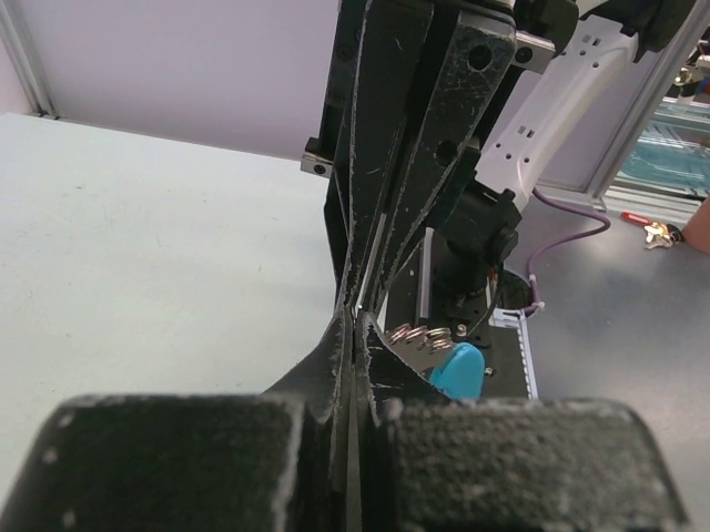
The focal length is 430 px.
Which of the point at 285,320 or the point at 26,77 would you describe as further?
the point at 26,77

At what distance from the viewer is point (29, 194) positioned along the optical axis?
59.8cm

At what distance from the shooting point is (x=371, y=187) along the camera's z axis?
160 mm

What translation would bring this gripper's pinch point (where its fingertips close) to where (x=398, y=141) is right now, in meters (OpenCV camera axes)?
(0.017, -0.065, 0.010)

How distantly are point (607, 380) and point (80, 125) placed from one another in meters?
0.89

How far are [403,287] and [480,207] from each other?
0.16 metres

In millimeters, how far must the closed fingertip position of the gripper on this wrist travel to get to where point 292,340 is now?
334

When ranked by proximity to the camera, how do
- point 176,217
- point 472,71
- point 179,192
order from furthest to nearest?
point 179,192 > point 176,217 > point 472,71

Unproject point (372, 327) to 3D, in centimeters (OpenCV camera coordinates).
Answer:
(0.4, 1.7, 12.5)

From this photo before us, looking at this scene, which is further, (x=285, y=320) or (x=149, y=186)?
(x=149, y=186)

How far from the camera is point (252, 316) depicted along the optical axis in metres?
0.49

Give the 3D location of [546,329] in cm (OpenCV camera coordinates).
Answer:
(22.7, 7.3, 52.3)

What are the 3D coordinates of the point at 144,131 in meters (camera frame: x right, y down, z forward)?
(-0.410, -0.264, 0.823)

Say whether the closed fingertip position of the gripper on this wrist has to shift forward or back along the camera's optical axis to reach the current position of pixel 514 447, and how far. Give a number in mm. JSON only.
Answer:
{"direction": "back", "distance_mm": 117}

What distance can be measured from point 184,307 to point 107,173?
315 millimetres

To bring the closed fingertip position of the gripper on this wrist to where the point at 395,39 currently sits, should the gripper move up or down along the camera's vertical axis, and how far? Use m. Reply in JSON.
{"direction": "up", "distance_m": 0.096}

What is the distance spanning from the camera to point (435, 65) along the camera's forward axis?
0.501 feet

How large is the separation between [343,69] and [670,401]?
0.51 m

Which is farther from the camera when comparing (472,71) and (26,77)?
(26,77)

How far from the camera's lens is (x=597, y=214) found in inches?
28.30

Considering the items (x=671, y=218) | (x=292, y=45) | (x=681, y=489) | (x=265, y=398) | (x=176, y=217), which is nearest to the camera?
(x=265, y=398)

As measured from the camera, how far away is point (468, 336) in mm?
491

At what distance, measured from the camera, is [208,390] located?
16.41 inches

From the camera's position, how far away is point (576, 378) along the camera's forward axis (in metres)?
0.48

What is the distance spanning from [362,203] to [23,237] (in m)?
0.56

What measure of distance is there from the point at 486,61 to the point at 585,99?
347 millimetres

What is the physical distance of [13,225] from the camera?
1.807 feet
